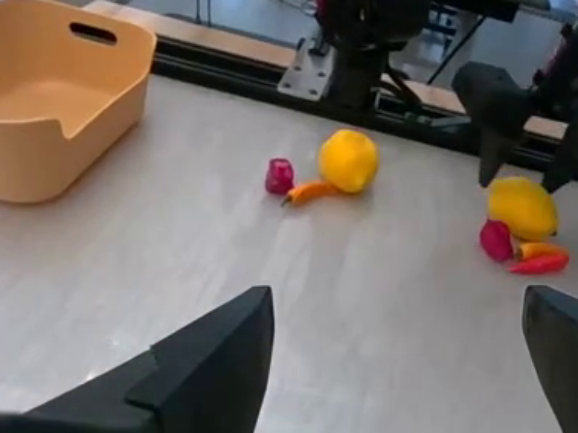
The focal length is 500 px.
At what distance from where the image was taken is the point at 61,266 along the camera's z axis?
0.352 meters

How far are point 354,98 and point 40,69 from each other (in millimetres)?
315

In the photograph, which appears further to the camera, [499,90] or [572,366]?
[499,90]

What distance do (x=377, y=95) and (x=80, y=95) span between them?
311 mm

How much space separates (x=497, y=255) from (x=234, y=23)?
2.966 m

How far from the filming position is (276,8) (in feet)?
11.200

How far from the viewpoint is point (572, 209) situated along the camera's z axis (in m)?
0.495

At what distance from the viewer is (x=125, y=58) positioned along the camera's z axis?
49.8 centimetres

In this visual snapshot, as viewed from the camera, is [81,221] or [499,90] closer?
[499,90]

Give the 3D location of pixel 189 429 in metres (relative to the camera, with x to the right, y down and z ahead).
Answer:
(-0.013, 0.029, 0.068)

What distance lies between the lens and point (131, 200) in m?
0.415

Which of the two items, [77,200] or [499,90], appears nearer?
[499,90]

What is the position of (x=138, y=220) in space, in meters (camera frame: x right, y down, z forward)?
(-0.114, 0.003, 0.396)

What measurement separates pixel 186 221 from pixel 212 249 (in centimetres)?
3.8

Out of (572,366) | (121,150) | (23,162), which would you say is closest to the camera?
(572,366)

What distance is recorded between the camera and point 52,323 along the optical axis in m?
0.316

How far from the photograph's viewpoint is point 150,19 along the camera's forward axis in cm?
72.3

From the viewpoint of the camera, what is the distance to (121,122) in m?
0.456

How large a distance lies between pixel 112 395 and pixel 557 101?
39.2 cm

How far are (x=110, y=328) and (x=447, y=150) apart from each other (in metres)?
0.406

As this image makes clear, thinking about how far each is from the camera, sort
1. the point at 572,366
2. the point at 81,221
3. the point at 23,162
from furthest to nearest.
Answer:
the point at 81,221
the point at 23,162
the point at 572,366

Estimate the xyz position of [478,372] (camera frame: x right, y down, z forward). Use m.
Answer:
(0.128, 0.106, 0.318)

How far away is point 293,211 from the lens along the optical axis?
0.431m
